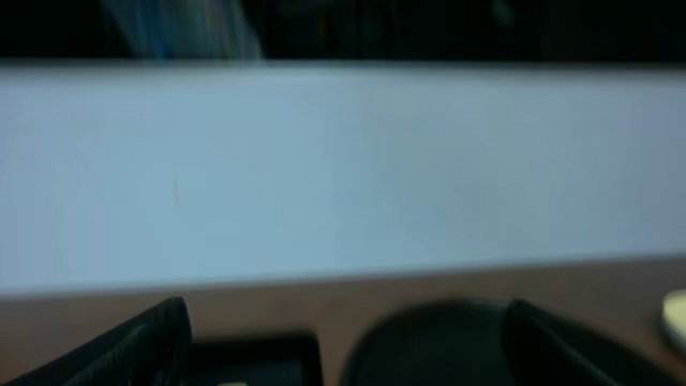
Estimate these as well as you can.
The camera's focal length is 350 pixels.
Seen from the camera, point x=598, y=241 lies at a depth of 73.6 cm.
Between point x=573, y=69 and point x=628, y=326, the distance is 45.9 cm.
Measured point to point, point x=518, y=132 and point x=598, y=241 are 32.3 cm apart.
